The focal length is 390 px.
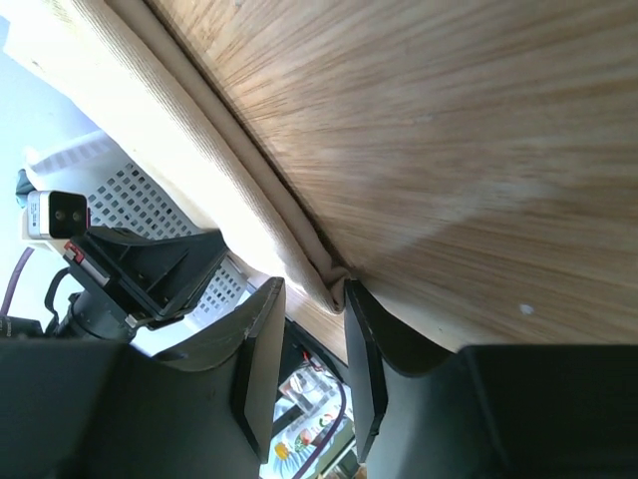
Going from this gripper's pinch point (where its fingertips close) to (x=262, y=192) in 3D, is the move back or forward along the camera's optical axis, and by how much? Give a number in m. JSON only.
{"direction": "back", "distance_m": 0.026}

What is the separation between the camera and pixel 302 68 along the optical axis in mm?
72

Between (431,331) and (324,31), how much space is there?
9.5 centimetres

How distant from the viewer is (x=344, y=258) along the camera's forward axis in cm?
13.9

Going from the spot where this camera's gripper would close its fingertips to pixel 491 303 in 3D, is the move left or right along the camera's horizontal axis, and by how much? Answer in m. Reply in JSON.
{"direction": "right", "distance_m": 0.038}

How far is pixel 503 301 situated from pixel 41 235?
36.6cm

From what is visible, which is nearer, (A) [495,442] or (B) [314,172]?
(A) [495,442]

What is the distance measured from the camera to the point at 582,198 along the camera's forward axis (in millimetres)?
46

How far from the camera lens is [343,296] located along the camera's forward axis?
0.468 ft

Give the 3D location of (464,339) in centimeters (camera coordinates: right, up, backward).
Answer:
(4.0, -2.8, -10.7)

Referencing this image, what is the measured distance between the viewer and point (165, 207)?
47.1 centimetres

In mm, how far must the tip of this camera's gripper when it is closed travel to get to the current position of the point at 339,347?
227

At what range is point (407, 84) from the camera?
55mm

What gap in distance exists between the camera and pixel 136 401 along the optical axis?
3.7 centimetres

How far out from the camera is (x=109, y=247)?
1.047ft

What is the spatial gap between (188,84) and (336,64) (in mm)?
64

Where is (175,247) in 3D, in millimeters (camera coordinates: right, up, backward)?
(-119, -7, -321)

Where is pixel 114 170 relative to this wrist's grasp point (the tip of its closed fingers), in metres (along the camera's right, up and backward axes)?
(-0.224, 0.094, -0.277)

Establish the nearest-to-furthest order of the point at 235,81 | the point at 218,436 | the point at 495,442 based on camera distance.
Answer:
the point at 495,442 → the point at 218,436 → the point at 235,81

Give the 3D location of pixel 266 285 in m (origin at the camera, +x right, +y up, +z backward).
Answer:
(-0.018, -0.016, -0.131)

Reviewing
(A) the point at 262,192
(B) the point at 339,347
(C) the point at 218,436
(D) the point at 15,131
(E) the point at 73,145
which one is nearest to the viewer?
(C) the point at 218,436

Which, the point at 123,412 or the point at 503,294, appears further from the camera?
the point at 503,294

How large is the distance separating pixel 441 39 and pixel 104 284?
325 millimetres

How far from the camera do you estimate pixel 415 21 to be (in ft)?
0.152

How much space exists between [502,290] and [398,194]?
2.7 centimetres

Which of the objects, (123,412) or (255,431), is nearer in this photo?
(123,412)

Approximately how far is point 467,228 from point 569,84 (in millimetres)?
33
